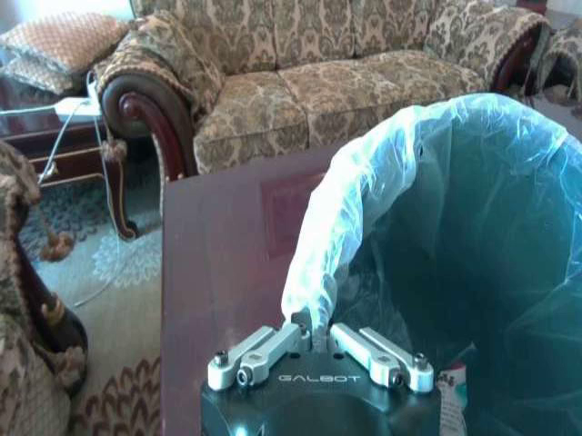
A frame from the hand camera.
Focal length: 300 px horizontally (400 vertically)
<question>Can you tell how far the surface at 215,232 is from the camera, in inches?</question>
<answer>It's roughly 29.6 in from the lens.</answer>
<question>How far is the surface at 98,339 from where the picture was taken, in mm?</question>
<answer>The depth is 1158 mm.</answer>
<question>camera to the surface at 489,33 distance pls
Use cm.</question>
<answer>I'd say 162.1 cm.</answer>
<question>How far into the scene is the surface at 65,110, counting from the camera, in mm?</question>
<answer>Looks like 1238 mm.</answer>
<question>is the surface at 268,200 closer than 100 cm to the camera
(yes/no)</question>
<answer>Yes.</answer>
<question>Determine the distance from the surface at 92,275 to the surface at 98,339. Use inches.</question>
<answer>About 12.4 in, straight-line.</answer>
